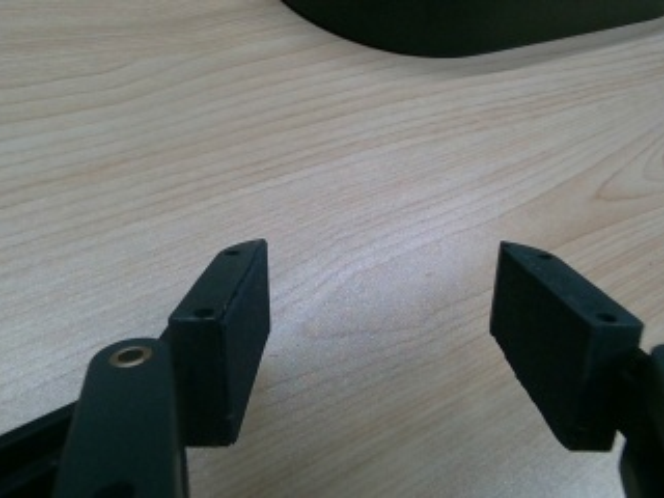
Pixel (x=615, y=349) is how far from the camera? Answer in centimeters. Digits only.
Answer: 6.8
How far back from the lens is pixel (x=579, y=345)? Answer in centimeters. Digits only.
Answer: 7.0
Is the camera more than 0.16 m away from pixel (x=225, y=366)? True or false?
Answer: false
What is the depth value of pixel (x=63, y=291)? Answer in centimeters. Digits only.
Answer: 12.0
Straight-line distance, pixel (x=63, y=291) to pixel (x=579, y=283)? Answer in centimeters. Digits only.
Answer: 12.3
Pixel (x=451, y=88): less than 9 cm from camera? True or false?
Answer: false
